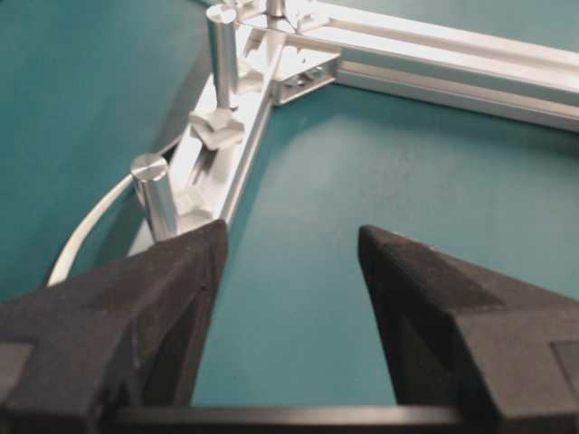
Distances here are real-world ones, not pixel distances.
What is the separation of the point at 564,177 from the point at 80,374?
27.9cm

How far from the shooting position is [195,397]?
23.0 centimetres

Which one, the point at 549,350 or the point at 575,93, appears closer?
the point at 549,350

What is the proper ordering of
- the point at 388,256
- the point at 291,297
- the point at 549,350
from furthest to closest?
the point at 291,297 > the point at 388,256 > the point at 549,350

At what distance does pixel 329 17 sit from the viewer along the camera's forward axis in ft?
1.013

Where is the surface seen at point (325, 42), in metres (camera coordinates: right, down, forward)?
(0.024, -0.090, 0.303)

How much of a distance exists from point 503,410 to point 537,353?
1.3cm

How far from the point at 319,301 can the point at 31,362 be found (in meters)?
0.175

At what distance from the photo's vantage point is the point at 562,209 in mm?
285

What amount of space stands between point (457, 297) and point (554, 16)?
342mm

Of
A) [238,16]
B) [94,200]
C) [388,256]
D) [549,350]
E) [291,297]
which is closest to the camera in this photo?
[549,350]

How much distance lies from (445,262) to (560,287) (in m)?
0.173

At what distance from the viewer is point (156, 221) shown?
0.210 meters

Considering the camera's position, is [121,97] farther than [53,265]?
Yes

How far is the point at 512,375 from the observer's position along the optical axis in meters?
0.076

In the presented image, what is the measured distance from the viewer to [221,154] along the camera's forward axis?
263 mm

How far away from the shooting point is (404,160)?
302 mm

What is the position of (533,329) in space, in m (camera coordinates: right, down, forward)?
(0.038, 0.018, 0.086)

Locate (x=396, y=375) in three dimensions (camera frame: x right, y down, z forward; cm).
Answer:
(2.7, 3.7, 13.0)

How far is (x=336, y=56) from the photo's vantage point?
0.306m

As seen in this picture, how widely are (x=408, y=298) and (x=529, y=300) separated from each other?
0.026 m

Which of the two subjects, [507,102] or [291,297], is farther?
[507,102]

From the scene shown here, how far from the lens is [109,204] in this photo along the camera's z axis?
28.2cm
